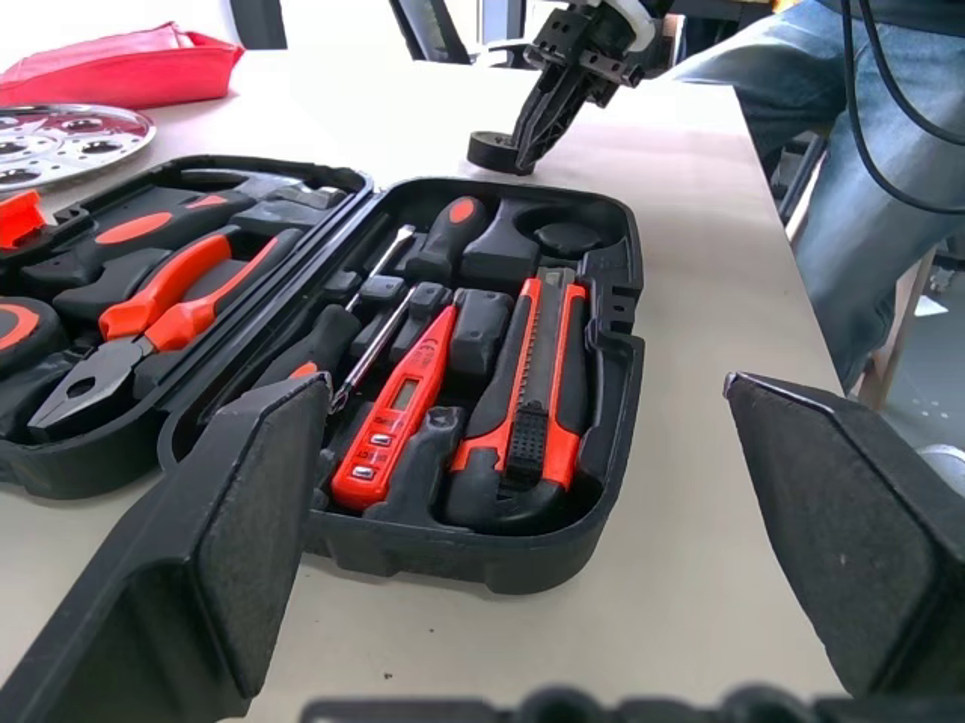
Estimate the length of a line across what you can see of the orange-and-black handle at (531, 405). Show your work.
Actual size ≈ 3.6 cm
Endpoints: (487, 387), (583, 426)
Size in pixels = √((583 − 487)² + (426 − 387)²) = 104 px
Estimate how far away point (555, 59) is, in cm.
36.0
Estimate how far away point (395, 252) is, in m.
0.292
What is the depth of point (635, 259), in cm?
27.1
